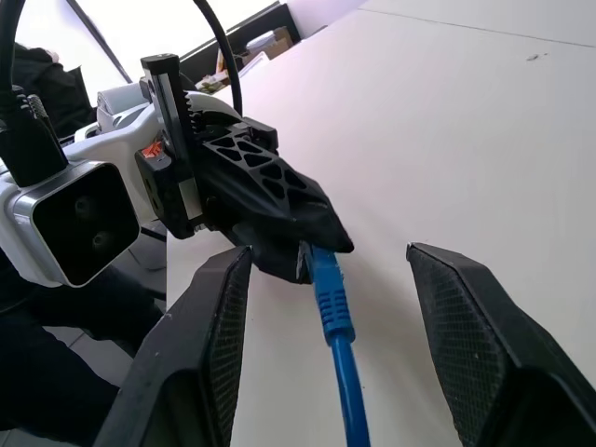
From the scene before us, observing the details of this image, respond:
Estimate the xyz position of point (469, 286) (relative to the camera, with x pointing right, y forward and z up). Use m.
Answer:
(0.034, 0.070, -0.012)

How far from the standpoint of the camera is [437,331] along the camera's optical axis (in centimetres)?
8.2

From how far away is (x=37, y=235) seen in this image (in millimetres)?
135

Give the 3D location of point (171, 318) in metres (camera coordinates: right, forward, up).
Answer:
(-0.022, 0.067, -0.018)

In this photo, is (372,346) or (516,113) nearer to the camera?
(372,346)

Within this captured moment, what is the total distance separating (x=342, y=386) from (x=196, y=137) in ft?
0.380

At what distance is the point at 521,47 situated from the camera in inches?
12.44

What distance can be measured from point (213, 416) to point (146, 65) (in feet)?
0.415

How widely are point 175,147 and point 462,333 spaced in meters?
0.128

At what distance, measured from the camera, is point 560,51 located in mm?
285

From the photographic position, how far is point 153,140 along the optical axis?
174 millimetres

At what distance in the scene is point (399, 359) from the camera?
6.94 inches

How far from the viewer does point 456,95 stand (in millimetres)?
309

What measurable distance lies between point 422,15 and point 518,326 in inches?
21.10

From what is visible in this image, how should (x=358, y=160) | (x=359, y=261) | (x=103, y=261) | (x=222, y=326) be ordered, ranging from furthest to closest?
1. (x=358, y=160)
2. (x=359, y=261)
3. (x=103, y=261)
4. (x=222, y=326)

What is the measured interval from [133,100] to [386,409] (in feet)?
0.648

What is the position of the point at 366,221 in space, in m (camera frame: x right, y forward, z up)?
(0.049, 0.250, 0.001)

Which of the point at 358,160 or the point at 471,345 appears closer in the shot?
the point at 471,345

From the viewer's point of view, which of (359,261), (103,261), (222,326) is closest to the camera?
(222,326)

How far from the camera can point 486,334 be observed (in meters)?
0.062

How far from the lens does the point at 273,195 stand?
4.87 inches

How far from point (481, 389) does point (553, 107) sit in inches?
10.08

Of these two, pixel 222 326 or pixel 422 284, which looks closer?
pixel 222 326
